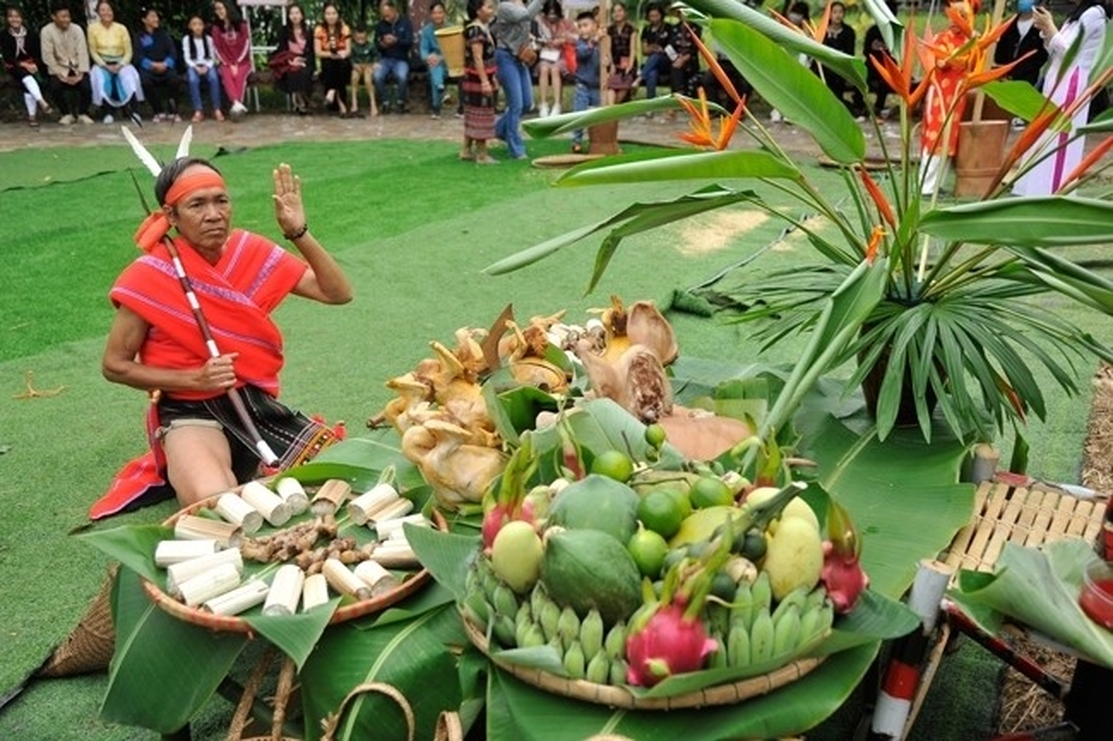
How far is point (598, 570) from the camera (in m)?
1.519
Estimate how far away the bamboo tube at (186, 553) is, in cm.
198.8
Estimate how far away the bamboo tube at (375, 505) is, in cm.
221.3
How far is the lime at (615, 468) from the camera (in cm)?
181.2
